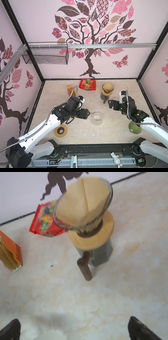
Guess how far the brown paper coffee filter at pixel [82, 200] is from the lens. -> ~21.8 cm.
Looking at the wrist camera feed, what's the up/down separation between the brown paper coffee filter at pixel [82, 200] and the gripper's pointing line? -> 9.0 cm up.
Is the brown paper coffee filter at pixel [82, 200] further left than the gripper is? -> No.
